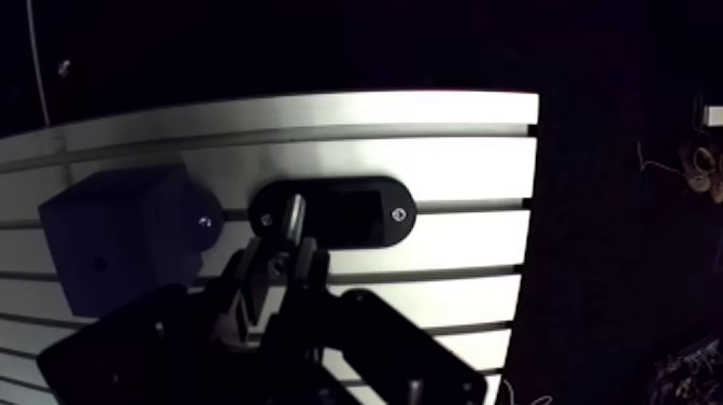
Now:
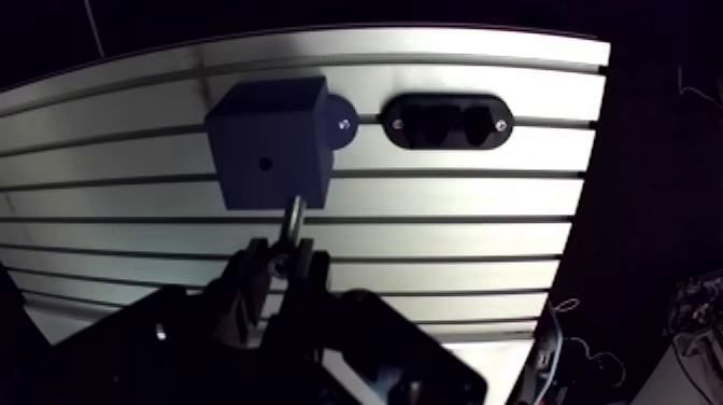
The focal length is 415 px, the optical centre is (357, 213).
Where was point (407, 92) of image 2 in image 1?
[278, 178]
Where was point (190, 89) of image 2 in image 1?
[55, 177]
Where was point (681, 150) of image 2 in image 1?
[647, 228]
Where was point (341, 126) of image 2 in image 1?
[201, 225]
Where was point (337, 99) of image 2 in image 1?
[197, 191]
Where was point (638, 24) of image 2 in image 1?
[593, 103]
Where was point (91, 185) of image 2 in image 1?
out of view
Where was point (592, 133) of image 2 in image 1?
[526, 213]
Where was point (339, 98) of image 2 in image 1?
[200, 189]
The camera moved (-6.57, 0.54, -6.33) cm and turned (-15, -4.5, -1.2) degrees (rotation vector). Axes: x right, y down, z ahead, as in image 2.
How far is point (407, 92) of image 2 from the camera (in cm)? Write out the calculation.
Match in image 1: (278, 178)
Lens distortion: small
Corrected for the turn = (278, 178) rotated by (15, 4.5, 1.2) degrees = (310, 63)
Shift in x = 310 − 407 = -97 px
Pixels from centre = 310 − 357 = -47 px
Depth = (focal length × move right − pixels from centre × move ahead) ÷ shift = (415 × (-6.57) − (-47) × (-6.33)) ÷ (-97) = (-2726.55 − 297.51) ÷ (-97) = -3024.06 ÷ (-97) = 31.2 cm
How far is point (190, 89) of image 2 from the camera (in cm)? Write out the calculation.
Match in image 1: (55, 177)
Lens distortion: too large to triangulate
Estimated depth ≈ 31.3 cm
